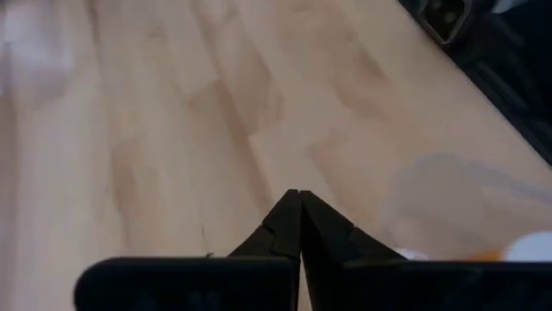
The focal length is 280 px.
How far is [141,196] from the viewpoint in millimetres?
271

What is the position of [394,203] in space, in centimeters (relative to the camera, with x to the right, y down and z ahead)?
(9.4, 3.6, 22.3)

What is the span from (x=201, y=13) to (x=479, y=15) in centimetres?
29.7

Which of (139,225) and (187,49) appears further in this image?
(187,49)

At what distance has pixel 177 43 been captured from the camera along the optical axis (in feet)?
1.110

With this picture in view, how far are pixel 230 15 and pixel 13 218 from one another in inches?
12.92

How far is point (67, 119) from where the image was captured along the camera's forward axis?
1.077 ft

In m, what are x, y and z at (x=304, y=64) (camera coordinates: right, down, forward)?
(0.027, -0.098, 0.290)

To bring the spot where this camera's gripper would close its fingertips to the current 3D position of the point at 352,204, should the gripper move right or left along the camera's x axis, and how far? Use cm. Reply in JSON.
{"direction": "right", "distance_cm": 5.1}

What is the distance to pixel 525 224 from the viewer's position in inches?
7.88

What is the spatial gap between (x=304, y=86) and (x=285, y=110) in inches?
1.26

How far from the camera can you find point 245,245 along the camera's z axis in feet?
0.210

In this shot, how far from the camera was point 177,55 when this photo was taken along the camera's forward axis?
330mm

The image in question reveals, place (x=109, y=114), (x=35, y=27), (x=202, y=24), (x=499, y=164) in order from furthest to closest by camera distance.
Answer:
1. (x=35, y=27)
2. (x=202, y=24)
3. (x=109, y=114)
4. (x=499, y=164)

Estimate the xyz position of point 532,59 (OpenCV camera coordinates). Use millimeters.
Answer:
(218, -85, 237)

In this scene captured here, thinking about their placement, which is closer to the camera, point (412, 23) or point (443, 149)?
point (443, 149)

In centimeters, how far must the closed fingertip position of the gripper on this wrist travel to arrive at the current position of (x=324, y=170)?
13.9

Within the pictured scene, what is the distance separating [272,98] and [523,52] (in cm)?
22.5

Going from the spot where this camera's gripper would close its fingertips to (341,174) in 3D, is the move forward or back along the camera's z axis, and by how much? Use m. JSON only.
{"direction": "forward", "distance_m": 0.131}

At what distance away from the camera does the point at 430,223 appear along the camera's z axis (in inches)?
8.37

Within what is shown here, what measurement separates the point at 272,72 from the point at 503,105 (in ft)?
0.685

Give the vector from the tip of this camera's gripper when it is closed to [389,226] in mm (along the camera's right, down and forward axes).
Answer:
(77, 34, 108)

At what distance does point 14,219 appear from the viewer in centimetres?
29.1

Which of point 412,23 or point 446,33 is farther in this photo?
point 412,23

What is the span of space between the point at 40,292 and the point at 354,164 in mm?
310

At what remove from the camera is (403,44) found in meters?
0.275

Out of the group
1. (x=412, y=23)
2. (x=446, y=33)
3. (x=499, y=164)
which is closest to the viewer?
(x=499, y=164)
